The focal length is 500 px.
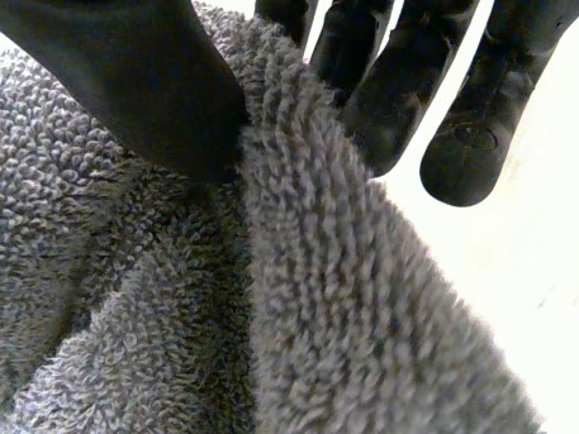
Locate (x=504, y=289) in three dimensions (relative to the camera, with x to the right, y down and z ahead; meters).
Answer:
(0.271, 0.091, 0.622)

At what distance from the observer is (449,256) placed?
0.66 meters

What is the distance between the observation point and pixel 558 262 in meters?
0.59

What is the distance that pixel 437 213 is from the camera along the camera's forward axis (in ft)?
2.18

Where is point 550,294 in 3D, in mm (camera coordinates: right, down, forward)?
(315, 93, 595)

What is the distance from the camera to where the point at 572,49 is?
576 millimetres

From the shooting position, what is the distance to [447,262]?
2.165 ft

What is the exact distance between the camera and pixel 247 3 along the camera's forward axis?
0.83 meters

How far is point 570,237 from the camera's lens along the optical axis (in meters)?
0.58

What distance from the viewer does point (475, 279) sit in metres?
0.64

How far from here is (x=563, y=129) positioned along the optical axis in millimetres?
583

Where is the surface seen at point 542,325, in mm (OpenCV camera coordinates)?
(308, 132, 600)
